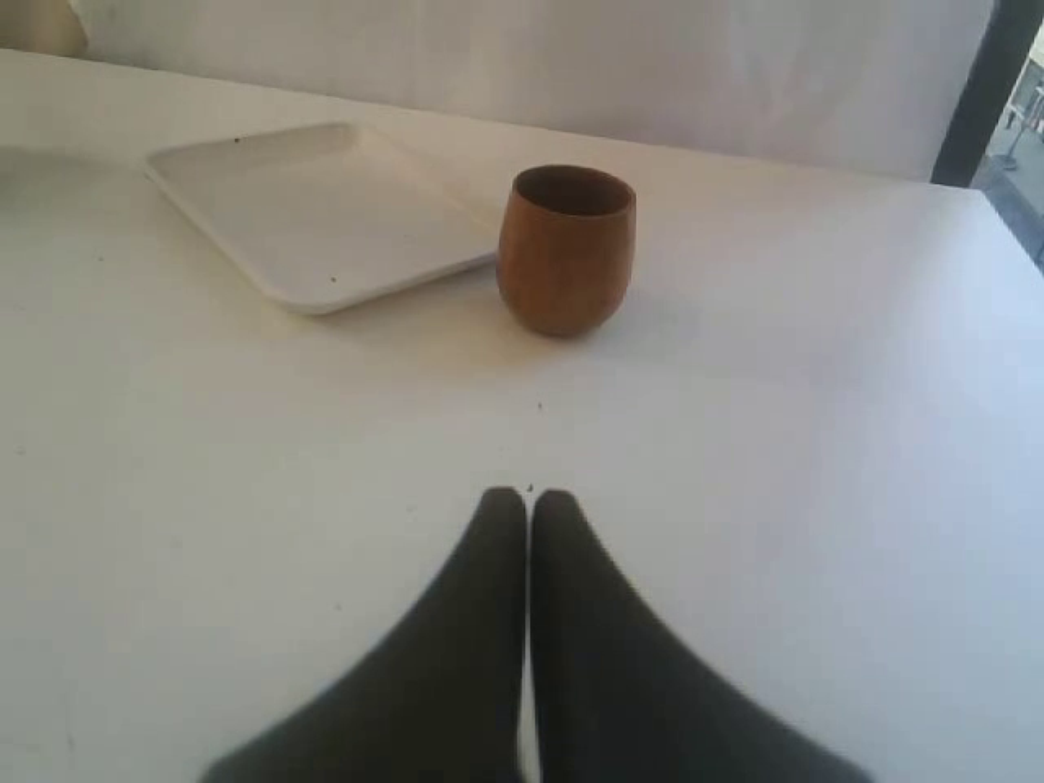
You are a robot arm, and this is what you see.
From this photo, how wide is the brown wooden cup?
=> Roughly 2.8 inches.
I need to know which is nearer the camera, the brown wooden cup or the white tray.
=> The brown wooden cup.
